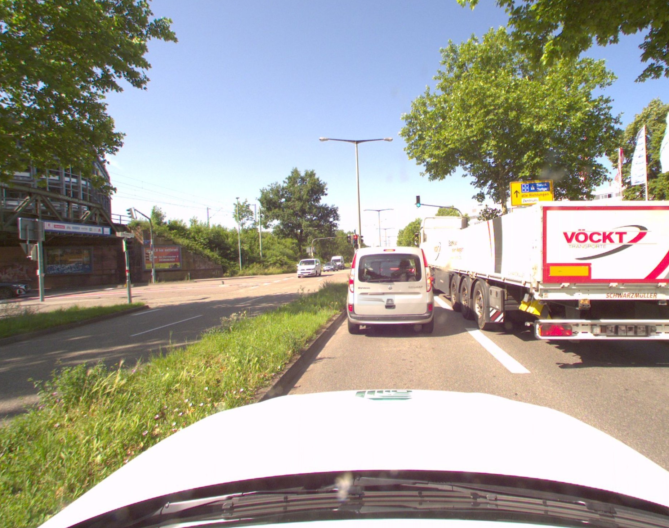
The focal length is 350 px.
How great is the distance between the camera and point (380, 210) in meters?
60.7

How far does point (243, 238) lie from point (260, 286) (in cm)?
2948

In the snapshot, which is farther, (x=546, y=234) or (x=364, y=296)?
(x=364, y=296)

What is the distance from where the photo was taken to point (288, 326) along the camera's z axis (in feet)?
22.1

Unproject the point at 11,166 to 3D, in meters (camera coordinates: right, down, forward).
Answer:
(-11.63, -3.53, 14.39)

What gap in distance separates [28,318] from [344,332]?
1038 cm

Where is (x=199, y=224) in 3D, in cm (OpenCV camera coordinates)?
(-1775, -526, 4979)

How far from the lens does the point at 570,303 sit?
6.37 meters

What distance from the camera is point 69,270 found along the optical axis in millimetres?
39956

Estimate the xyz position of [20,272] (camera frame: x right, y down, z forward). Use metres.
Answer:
(-30.29, 0.81, 38.67)

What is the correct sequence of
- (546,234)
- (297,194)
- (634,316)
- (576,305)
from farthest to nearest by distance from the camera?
(297,194), (576,305), (634,316), (546,234)

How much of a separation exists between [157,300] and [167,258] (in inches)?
988

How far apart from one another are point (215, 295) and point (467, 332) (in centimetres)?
1775

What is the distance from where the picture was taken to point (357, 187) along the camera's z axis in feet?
83.1

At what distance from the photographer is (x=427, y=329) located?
22.7 ft

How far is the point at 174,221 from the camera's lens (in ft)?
158

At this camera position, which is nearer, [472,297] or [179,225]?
[472,297]

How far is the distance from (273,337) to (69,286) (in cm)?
4300

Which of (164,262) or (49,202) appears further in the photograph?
(164,262)

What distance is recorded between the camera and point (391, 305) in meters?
6.68

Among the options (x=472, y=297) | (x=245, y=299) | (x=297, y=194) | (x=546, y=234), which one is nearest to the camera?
(x=546, y=234)

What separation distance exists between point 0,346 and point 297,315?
727 cm

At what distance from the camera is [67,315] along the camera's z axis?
12774 millimetres
